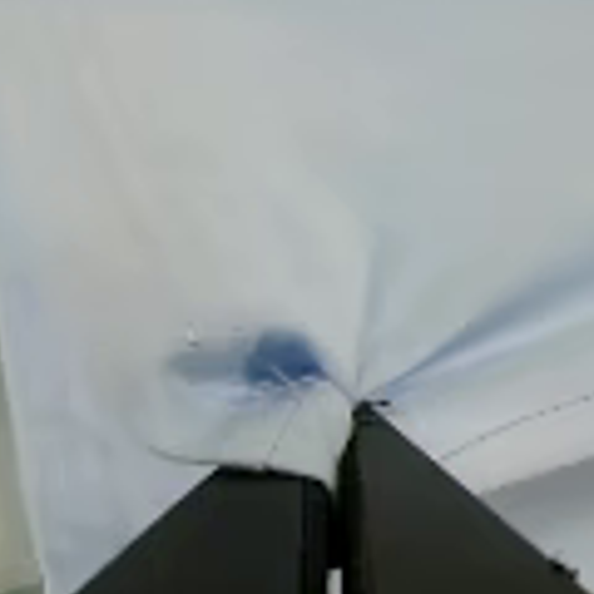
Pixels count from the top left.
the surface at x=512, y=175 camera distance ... 27.1 centimeters
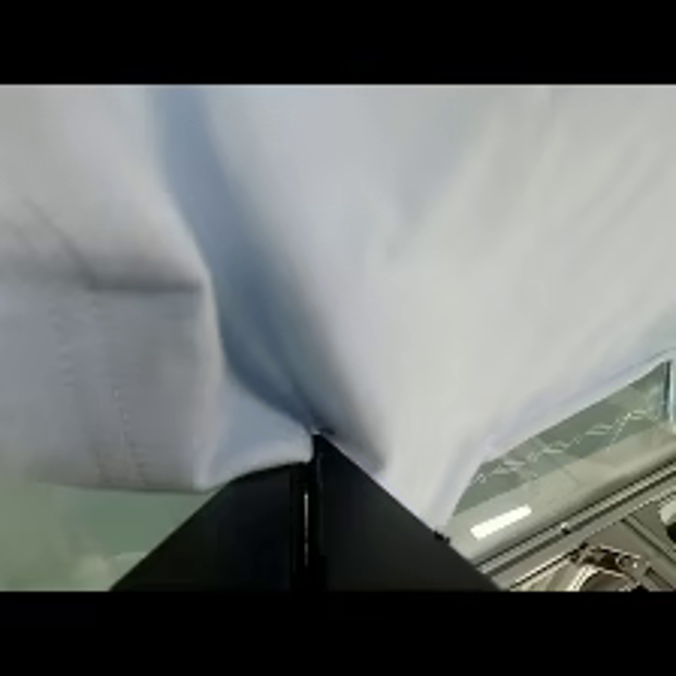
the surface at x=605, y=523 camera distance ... 41.8 centimeters
